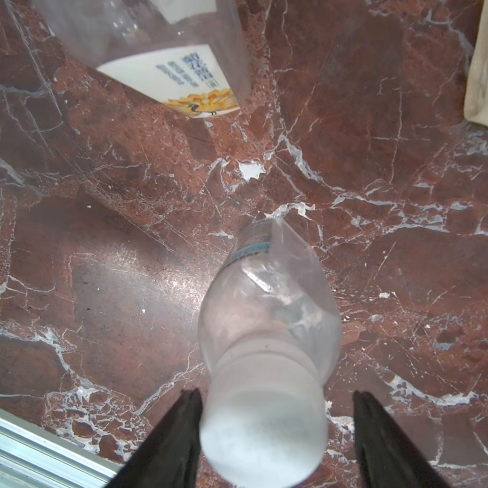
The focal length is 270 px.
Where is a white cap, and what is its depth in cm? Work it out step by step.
Location: (263, 425)
Edge pixels: (203, 413), (325, 413)
Apparent size = 325 - 203 = 122 px
Physical size ≈ 3.7 cm
Distance from the camera = focal length × physical size / apparent size = 270 × 3.7 / 122 = 8.2 cm
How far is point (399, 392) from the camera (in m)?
0.275
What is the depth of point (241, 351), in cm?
9.2
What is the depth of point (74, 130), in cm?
22.1
